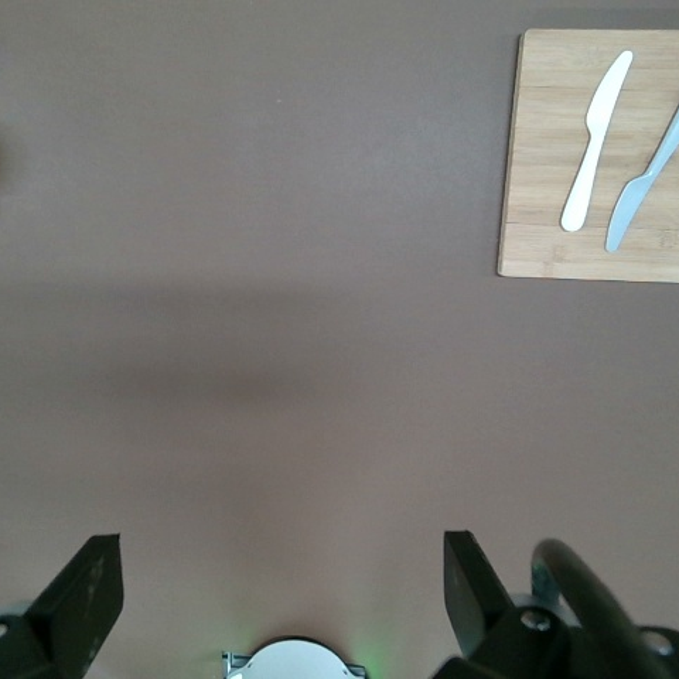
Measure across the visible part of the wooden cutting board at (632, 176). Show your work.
Physical size ~ 24.4 cm
Edges: (632, 30), (632, 280)
Apparent size = 280 - 30 = 250 px
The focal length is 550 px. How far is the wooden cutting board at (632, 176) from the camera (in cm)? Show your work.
Distance = focal length * physical size / apparent size = 550 * 24.4 / 250 = 53.7 cm
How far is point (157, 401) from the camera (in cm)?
64.3
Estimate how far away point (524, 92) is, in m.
0.541
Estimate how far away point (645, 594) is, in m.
0.668
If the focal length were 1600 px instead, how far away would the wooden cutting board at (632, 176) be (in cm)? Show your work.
Distance = focal length * physical size / apparent size = 1600 * 24.4 / 250 = 156.2 cm
